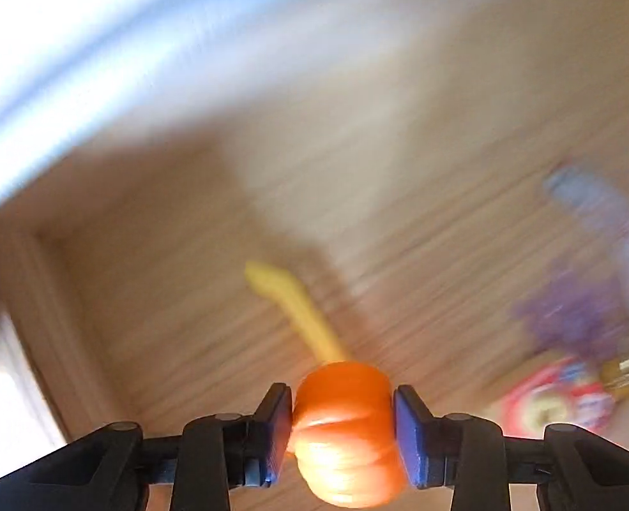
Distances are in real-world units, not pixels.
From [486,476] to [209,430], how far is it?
0.183 feet

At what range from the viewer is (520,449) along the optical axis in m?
0.084

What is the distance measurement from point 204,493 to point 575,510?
6.0 centimetres

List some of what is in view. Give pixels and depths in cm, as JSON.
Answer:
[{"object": "orange toy", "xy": [345, 447], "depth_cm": 12.6}]

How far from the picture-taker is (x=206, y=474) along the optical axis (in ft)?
0.250

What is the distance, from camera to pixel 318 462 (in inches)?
5.06

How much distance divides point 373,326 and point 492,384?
2.41 inches

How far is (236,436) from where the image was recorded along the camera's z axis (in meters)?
0.099

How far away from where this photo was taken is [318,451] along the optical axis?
0.128 meters

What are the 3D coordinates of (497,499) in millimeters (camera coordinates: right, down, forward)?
(29, 39, 66)

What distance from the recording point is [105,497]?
2.54 inches

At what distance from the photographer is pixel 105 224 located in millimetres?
215

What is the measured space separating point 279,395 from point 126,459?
52mm

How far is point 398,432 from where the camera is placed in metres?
0.120

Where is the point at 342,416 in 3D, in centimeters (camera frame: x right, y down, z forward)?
(0.7, 4.4, 12.7)
